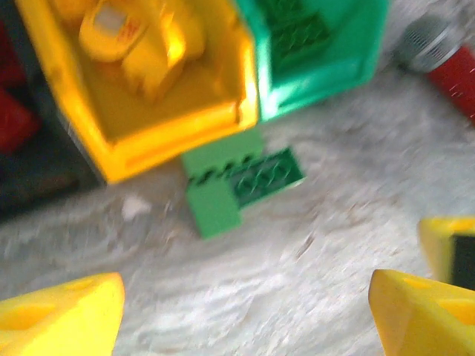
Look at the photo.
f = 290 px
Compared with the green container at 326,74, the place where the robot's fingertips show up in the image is lower.
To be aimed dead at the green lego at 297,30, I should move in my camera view up.
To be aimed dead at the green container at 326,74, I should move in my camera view up.
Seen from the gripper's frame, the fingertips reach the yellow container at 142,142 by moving 7 cm to the left, 1 cm up and 12 cm forward.
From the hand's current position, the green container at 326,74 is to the right.
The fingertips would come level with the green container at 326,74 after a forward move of 18 cm.
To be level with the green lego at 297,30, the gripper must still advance 23 cm.
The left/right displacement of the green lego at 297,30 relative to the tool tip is 5 cm to the right.
